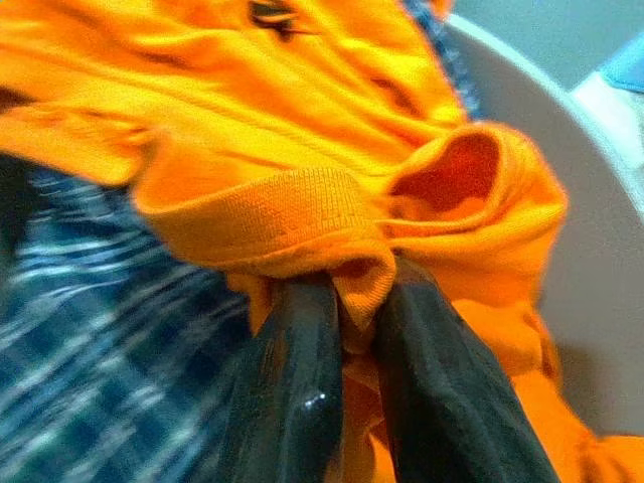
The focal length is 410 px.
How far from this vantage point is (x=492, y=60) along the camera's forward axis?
0.761ft

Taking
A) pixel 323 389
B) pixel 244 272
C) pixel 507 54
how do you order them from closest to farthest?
pixel 323 389
pixel 244 272
pixel 507 54

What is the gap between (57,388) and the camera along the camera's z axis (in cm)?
13.5

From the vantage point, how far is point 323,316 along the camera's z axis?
0.068 m

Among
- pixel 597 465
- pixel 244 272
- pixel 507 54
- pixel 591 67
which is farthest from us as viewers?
pixel 591 67

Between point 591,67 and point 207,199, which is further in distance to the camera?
point 591,67

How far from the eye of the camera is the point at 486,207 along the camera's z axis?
0.102 m

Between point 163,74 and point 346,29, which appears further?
point 346,29

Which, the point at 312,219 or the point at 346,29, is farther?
the point at 346,29

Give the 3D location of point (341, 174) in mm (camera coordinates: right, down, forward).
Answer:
(3, -12, 78)

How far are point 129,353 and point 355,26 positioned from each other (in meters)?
0.173

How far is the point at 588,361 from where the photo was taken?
23.1 cm

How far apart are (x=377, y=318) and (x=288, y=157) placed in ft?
0.304

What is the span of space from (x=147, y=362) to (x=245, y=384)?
9.8cm

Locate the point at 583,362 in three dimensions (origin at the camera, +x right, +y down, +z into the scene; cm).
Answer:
(14.9, 7.1, 23.4)

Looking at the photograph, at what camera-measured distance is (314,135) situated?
0.170 m

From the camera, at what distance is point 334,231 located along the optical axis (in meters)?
0.073

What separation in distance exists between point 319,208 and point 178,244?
0.106 ft

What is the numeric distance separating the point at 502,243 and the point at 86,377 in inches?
5.38

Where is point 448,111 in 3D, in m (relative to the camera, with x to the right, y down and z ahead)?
(0.062, -0.065, 0.205)

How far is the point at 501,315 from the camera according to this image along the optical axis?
11.0cm

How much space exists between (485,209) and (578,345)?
19.0cm

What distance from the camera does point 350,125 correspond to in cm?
17.5
